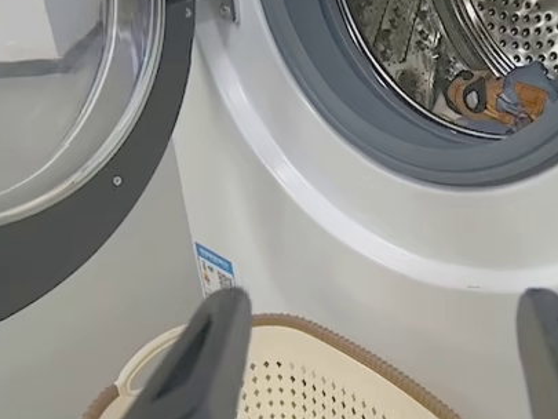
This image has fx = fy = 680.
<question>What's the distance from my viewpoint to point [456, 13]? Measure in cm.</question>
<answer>64.2 centimetres</answer>
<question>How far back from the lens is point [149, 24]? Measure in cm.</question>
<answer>51.3 centimetres</answer>
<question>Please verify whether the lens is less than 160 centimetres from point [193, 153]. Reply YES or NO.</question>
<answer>YES</answer>
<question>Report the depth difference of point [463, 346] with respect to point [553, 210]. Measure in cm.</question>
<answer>8.1 centimetres</answer>
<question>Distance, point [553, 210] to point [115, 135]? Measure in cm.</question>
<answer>31.2 centimetres</answer>
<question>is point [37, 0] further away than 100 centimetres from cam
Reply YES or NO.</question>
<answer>NO</answer>
